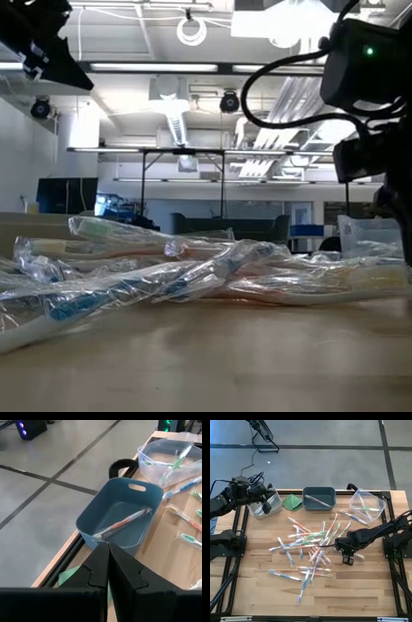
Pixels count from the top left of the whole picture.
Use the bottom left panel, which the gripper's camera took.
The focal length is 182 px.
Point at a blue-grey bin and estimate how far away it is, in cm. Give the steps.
Position in the image: (121, 516)
Edges: (90, 502), (148, 528)
Span in the image = sqrt((148 - 90)**2 + (528 - 502)**2) = 64 px
Real span ~ 15.5 cm
Depth = focal length * real span / span in the image = 182 * 15.5 / 64 = 44.1 cm
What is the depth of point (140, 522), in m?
0.461
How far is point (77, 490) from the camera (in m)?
1.982
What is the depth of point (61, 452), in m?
2.655
